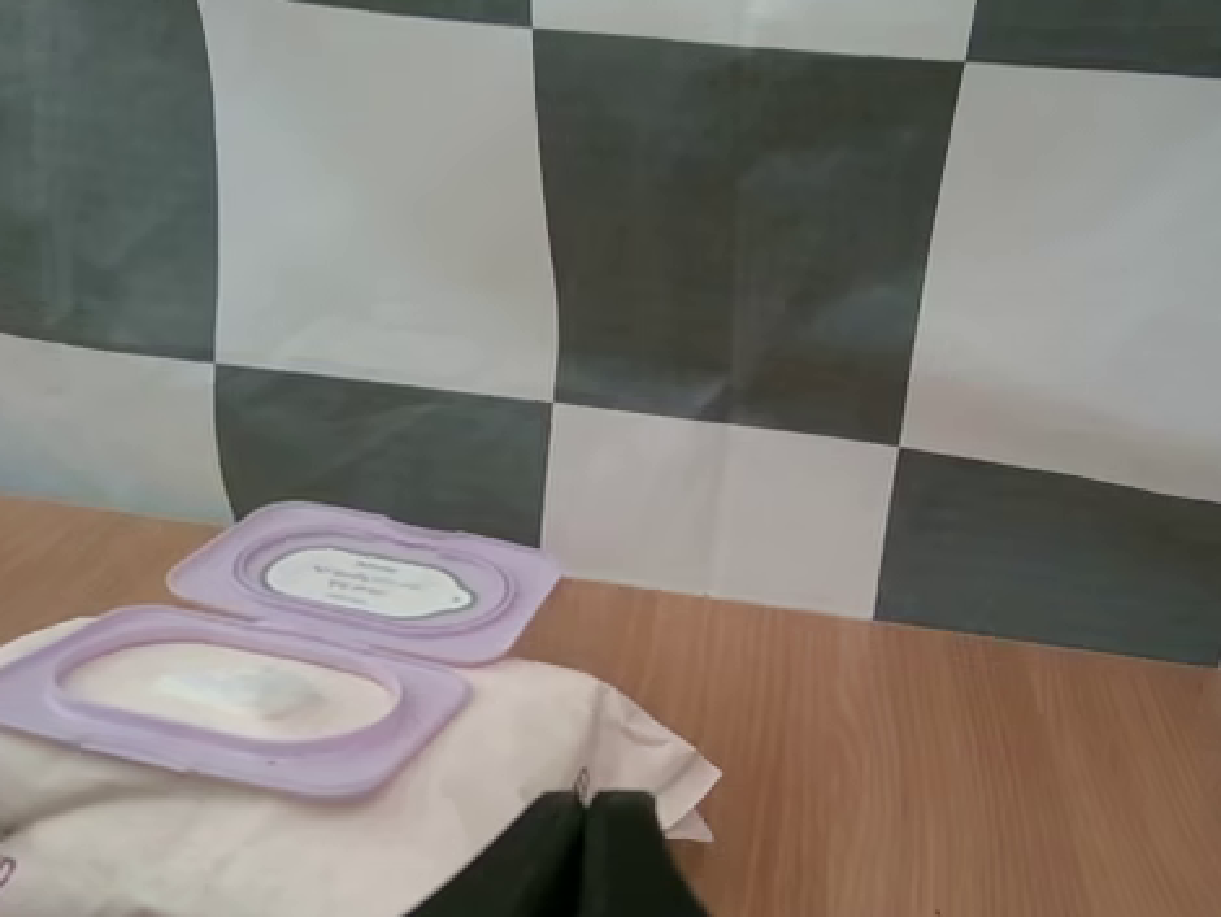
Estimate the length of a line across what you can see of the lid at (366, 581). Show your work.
Actual size: about 10.9 cm
Edges: (204, 548), (533, 615)
Size in pixels = sqrt((533 - 204)^2 + (615 - 548)^2) = 336 px
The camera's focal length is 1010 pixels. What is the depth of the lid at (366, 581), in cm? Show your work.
Distance from the camera = focal length * actual size / size in pixels = 1010 * 10.9 / 336 = 32.8 cm
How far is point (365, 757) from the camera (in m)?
0.231
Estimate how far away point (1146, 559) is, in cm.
43.4
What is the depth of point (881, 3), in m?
0.345
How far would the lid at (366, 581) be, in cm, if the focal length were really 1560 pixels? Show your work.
Distance from the camera = focal length * actual size / size in pixels = 1560 * 10.9 / 336 = 50.6 cm
